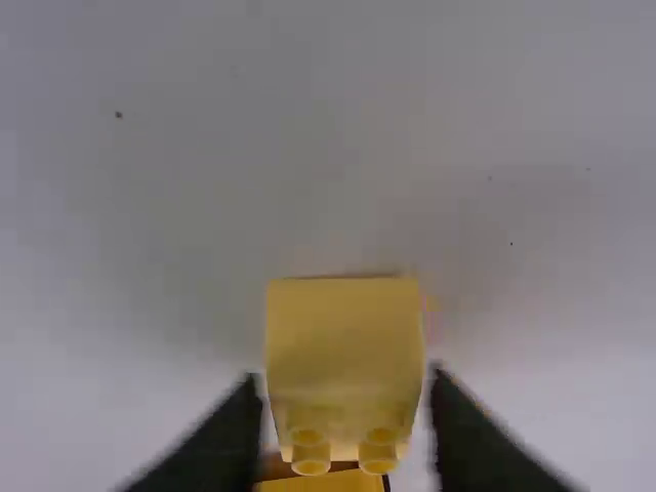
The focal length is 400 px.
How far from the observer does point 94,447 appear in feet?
0.428

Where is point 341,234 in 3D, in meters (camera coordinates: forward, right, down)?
(0.081, 0.001, -0.003)

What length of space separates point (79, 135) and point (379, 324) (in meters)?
0.064

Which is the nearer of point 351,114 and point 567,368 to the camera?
point 351,114

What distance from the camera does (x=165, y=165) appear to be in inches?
2.69

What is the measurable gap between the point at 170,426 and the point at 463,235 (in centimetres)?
10.7

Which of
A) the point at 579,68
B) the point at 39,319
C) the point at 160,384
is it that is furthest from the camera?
the point at 160,384

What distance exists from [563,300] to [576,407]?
6.5 centimetres

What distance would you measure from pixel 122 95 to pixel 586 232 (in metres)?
0.093

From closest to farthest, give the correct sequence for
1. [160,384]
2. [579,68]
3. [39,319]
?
[579,68]
[39,319]
[160,384]

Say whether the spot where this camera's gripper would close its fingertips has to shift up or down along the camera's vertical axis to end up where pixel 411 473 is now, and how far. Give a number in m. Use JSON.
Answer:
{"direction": "down", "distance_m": 0.058}

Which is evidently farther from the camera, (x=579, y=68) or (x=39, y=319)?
(x=39, y=319)

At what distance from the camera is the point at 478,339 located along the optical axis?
109mm

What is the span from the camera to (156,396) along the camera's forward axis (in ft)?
0.373

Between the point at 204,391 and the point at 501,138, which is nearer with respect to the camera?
the point at 501,138

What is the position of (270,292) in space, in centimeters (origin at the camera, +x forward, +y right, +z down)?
(8.5, -1.4, 0.9)

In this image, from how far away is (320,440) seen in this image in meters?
0.088

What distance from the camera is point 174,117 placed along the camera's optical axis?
0.207 feet

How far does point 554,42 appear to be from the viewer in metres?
0.061

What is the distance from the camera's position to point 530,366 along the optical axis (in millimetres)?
121

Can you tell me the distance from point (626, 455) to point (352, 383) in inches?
6.80

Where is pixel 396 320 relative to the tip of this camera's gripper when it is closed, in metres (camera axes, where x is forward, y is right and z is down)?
(-0.011, 0.012, -0.020)

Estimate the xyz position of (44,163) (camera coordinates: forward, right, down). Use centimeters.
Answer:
(6.6, -4.9, -1.4)

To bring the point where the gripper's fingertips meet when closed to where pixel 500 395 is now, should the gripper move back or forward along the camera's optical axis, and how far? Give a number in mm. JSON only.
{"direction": "forward", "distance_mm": 35}

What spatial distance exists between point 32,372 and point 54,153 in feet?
0.224

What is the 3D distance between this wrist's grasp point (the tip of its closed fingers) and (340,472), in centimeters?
5.6

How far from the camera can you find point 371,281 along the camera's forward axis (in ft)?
0.282
